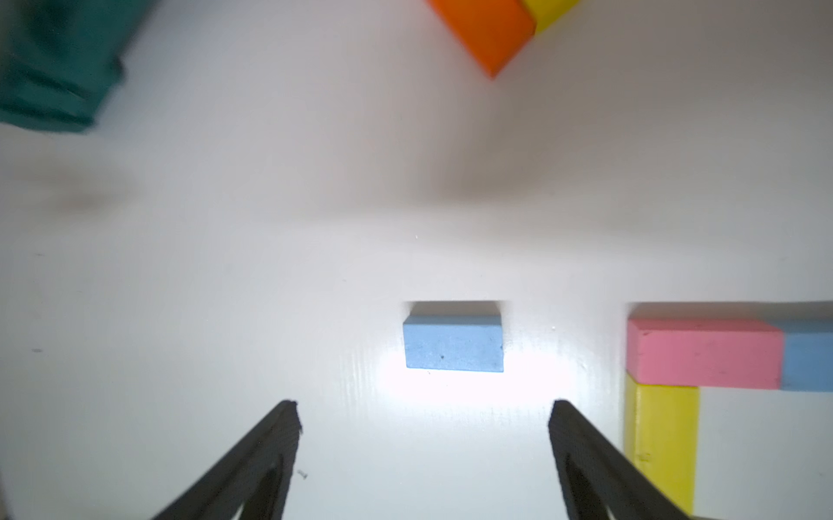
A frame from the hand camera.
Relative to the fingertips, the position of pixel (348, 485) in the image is lower.
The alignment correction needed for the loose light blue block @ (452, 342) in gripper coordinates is 19mm right and 33mm down.
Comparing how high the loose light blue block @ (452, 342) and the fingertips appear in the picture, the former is higher.
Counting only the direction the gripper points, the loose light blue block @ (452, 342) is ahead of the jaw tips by 73mm.
